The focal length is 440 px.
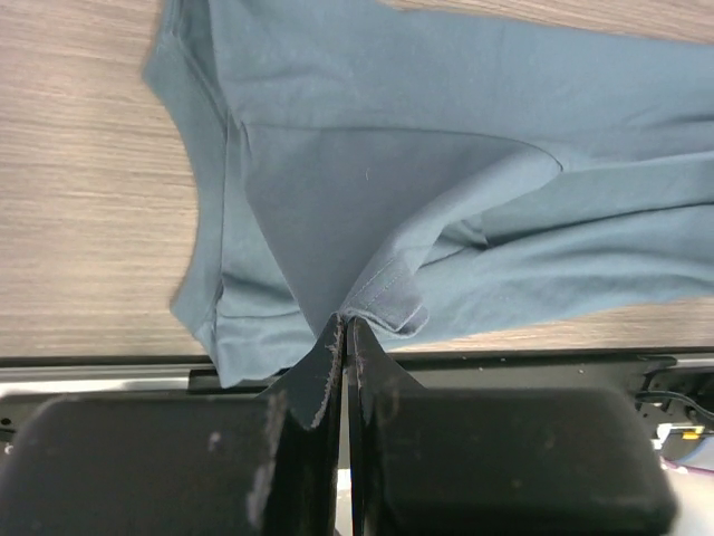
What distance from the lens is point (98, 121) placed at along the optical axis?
268 millimetres

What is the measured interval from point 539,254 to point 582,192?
2.54 inches

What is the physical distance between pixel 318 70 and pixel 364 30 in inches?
1.60

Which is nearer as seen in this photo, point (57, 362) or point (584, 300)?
point (57, 362)

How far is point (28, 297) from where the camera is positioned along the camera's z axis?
291 mm

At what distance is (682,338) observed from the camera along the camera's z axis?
0.483 m

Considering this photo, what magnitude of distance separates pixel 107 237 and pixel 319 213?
0.143 metres

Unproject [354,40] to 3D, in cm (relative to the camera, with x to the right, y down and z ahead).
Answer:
(-0.3, -15.3, 29.0)

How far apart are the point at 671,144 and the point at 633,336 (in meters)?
0.198

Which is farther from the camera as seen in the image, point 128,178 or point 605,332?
point 605,332

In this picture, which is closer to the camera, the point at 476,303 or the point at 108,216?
the point at 108,216

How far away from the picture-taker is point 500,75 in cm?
32.3

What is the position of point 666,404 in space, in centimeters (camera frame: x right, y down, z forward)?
(35.8, 15.6, 50.3)

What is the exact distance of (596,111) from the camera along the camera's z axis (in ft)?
1.167

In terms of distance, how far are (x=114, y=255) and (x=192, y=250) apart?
51 mm

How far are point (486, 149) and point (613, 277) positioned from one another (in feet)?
0.665

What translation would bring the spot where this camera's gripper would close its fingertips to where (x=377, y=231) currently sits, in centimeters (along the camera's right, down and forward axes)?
(1.6, -4.4, 14.2)

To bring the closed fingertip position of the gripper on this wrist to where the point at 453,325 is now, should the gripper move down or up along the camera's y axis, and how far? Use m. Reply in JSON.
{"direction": "down", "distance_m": 0.031}

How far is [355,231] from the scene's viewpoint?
289mm

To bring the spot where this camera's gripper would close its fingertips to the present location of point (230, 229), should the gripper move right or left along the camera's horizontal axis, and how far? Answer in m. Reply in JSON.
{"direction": "left", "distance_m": 0.087}

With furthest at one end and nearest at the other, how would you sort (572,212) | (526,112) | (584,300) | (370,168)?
1. (584,300)
2. (572,212)
3. (526,112)
4. (370,168)

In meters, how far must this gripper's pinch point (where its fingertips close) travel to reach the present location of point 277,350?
0.214

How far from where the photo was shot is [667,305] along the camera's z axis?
0.461m

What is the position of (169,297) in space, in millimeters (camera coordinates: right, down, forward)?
(-137, 20, 317)

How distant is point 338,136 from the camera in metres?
0.304

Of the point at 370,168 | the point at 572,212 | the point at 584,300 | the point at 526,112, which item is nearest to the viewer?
the point at 370,168

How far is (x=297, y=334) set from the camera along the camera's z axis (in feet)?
1.153
